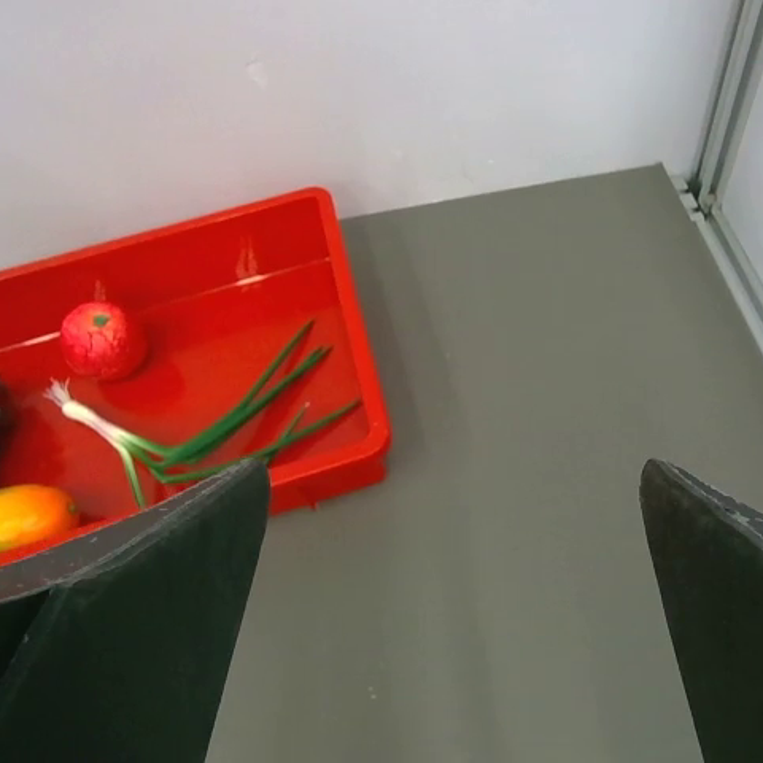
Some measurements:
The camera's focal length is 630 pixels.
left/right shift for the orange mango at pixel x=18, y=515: Left: 12 inches
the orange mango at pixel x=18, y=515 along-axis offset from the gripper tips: 5 inches
